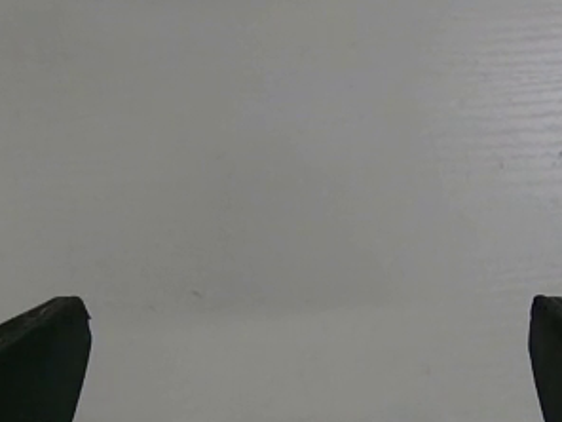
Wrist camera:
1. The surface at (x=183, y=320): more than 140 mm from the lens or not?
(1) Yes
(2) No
(1) Yes
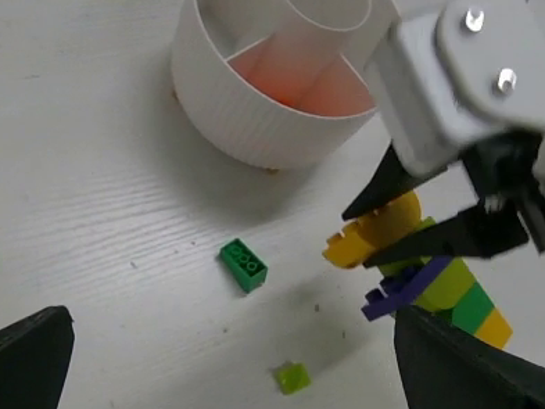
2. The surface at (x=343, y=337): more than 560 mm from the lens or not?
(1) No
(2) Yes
(1) No
